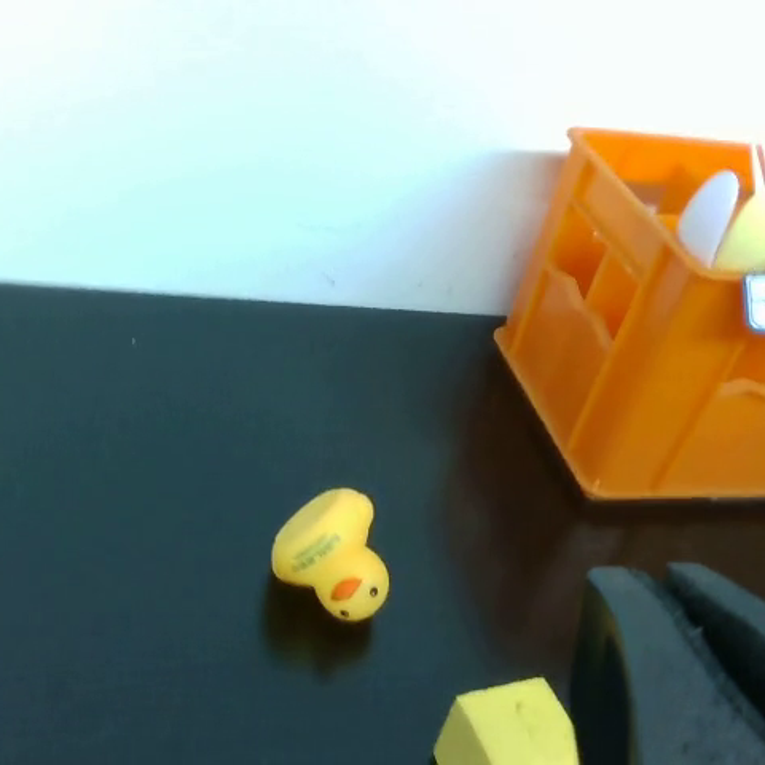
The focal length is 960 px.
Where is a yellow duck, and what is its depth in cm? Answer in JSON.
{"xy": [321, 553], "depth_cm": 37.9}
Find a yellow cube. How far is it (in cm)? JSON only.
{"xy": [515, 724], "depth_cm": 32.6}
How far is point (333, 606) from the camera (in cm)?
38.5
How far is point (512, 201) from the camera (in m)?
0.567
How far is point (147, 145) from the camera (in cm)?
51.5
